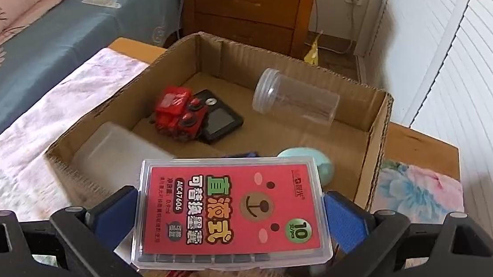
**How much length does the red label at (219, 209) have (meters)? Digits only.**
0.070

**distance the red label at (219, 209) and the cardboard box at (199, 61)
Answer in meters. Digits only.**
0.319

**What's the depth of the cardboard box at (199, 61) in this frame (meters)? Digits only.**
0.428

